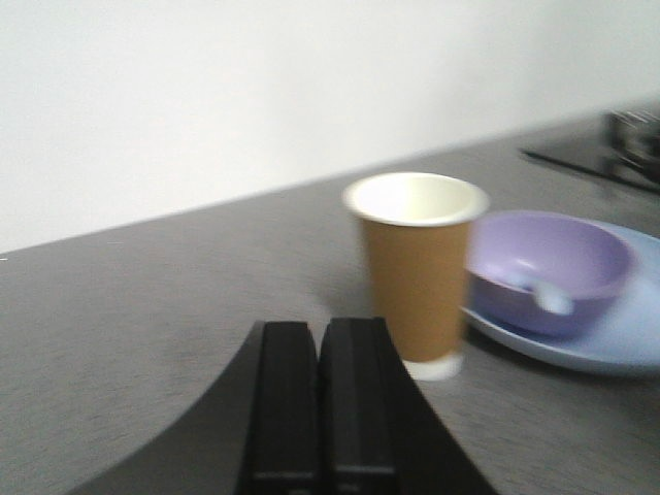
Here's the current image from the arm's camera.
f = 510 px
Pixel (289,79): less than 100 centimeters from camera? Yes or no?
Yes.
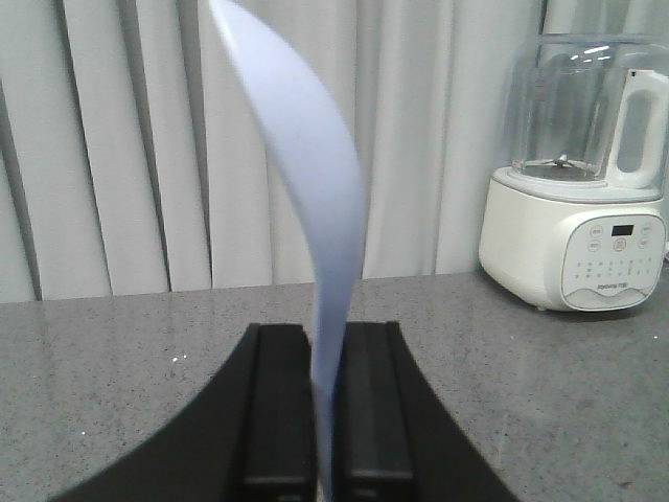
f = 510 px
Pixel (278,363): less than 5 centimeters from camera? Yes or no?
No.
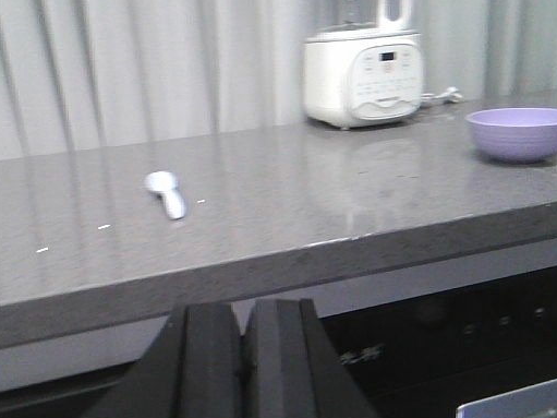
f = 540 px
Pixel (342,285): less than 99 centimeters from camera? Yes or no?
Yes.
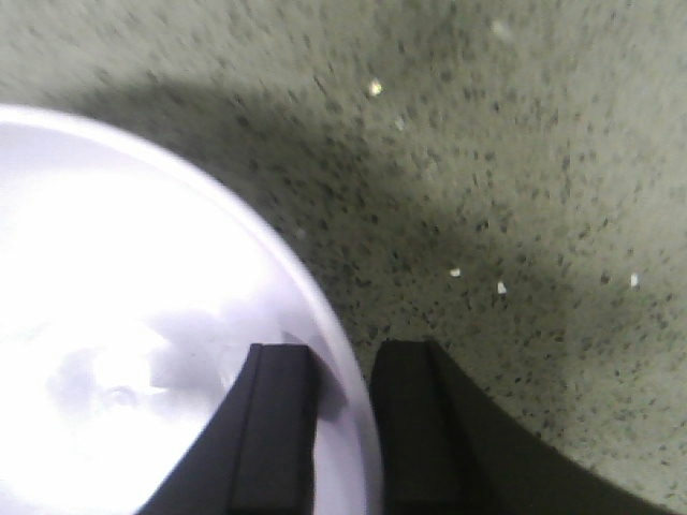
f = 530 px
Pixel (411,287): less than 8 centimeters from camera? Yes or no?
No.
